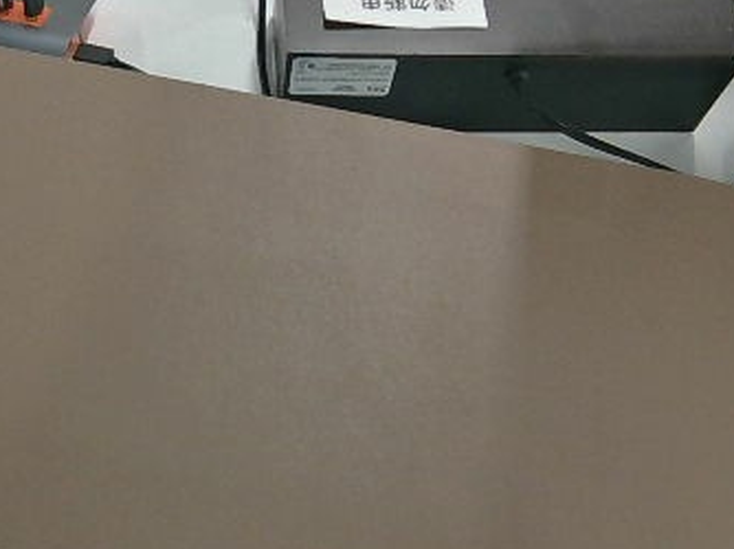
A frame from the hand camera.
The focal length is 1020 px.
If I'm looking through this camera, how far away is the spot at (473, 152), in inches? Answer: About 16.2 inches from the camera.
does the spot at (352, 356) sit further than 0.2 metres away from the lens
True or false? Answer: true
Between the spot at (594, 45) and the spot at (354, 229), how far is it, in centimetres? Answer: Somewhere around 17.9 centimetres.
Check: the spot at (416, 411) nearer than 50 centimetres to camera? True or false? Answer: true
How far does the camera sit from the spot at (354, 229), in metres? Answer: Depth: 0.389 metres.
